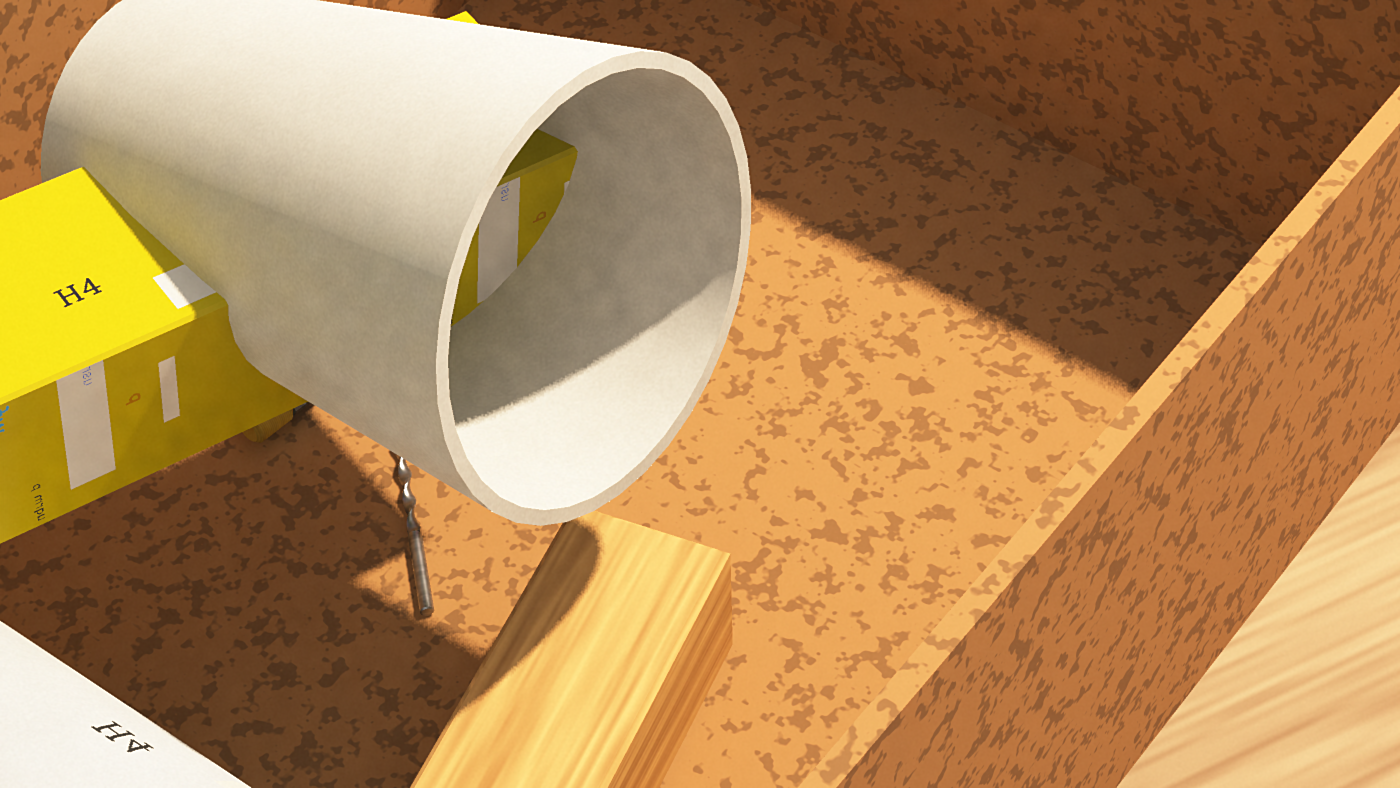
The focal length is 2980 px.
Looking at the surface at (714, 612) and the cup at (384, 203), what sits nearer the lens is the cup at (384, 203).
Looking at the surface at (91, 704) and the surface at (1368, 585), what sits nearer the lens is the surface at (91, 704).
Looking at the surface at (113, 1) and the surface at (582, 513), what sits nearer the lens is the surface at (582, 513).
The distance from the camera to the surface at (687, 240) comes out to 57cm.
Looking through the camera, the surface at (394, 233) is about 50cm away.
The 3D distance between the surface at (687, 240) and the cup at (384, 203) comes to 8cm.
